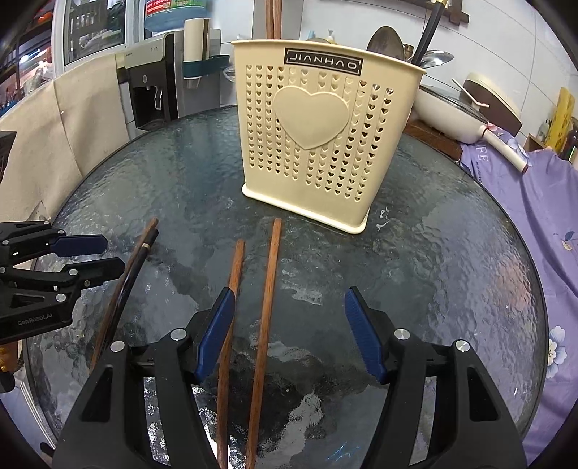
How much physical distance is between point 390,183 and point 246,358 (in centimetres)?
27.3

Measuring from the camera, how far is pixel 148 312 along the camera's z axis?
13.7 centimetres

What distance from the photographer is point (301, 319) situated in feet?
0.49

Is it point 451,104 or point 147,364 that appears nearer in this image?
point 147,364

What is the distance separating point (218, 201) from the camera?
226mm

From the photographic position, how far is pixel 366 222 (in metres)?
0.22

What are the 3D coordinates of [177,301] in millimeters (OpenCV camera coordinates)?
(-84, 52, 147)

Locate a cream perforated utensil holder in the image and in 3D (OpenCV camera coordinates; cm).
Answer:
[318,134], at (2.2, -7.4, 15.4)

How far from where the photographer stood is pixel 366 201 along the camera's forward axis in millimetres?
181

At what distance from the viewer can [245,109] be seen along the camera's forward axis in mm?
163

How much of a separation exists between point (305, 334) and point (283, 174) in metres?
0.14

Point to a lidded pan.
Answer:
(462, 108)

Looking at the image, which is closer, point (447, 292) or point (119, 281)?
point (119, 281)

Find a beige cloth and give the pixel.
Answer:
[54, 152]

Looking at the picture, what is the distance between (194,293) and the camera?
0.15 m

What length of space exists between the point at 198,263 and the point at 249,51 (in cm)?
17.4

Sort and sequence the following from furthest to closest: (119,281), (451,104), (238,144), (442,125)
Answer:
(442,125) → (451,104) → (238,144) → (119,281)

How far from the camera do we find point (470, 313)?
5.96 inches

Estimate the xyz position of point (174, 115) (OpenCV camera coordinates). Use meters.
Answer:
(-0.434, -0.445, 0.676)
